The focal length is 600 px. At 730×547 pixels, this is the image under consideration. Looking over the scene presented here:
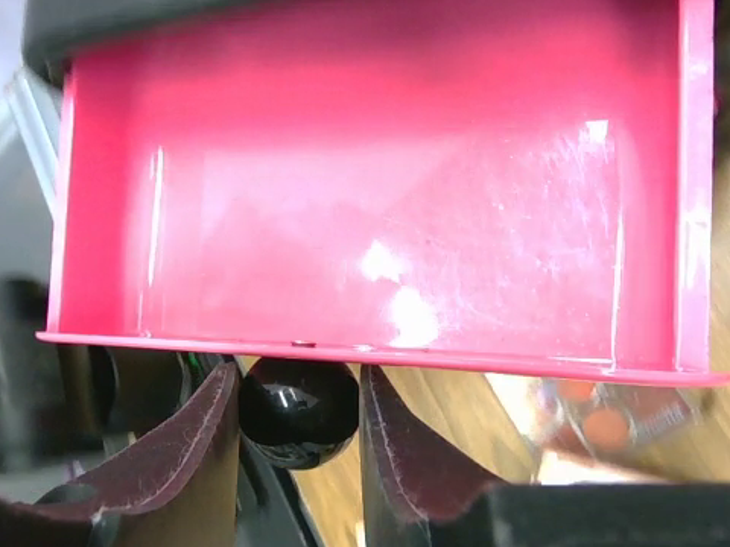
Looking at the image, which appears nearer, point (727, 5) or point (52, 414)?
point (727, 5)

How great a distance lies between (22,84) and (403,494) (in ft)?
1.69

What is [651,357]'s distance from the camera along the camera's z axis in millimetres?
128

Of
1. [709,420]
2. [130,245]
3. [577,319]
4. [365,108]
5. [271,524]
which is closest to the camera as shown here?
[577,319]

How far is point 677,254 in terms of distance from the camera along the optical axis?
0.11m

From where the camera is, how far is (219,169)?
18.4 cm

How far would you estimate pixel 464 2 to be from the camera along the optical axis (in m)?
0.15

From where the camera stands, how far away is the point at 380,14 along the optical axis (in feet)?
0.53

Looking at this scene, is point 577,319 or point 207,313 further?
point 207,313

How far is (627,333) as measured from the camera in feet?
0.44

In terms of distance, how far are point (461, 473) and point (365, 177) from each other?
0.10m

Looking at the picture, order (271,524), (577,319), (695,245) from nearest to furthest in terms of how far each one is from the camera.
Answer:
(695,245) → (577,319) → (271,524)

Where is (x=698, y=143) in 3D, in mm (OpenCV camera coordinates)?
(59, -23, 109)

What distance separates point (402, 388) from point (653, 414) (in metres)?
0.11

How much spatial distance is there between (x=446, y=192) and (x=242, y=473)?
8.4cm

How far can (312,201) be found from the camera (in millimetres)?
169

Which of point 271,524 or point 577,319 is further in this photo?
point 271,524

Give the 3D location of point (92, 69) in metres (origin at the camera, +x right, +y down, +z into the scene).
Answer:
(-0.085, -0.064, 0.182)

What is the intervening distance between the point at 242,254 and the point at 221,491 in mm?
95

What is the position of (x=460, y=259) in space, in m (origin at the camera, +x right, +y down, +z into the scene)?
(0.023, -0.003, 0.151)

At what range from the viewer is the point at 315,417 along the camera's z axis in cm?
13.2

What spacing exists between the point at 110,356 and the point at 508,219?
0.23m

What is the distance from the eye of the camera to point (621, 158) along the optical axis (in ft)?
0.45
